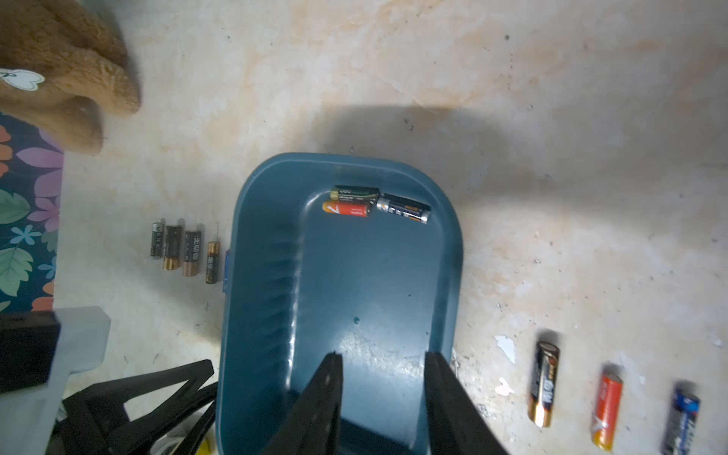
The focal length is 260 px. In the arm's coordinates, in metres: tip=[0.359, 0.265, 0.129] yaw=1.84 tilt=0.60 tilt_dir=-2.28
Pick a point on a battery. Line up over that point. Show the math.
Battery: pixel (547, 351)
Where the gripper would land: (429, 296)
Error right in the picture ≈ 0.077 m
Error up in the picture ≈ -0.025 m
Picture right, in the arm's axes = (cos(yaw), sin(yaw)) = (cos(1.84), sin(1.84)) = (-0.266, 0.964)
Picture up, in the arm's axes = (-sin(yaw), cos(yaw)) = (-0.964, -0.266)
Move = error right × picture right + error up × picture up = 0.077 × (-0.266, 0.964) + (-0.025) × (-0.964, -0.266) = (0.004, 0.081) m
Target = tip + move = (0.359, 0.265) + (0.004, 0.081) = (0.363, 0.346) m
Distance to move = √(0.004² + 0.081²) = 0.081 m
Already lined up (within 0.02 m)? 0.081 ≥ 0.02, so no
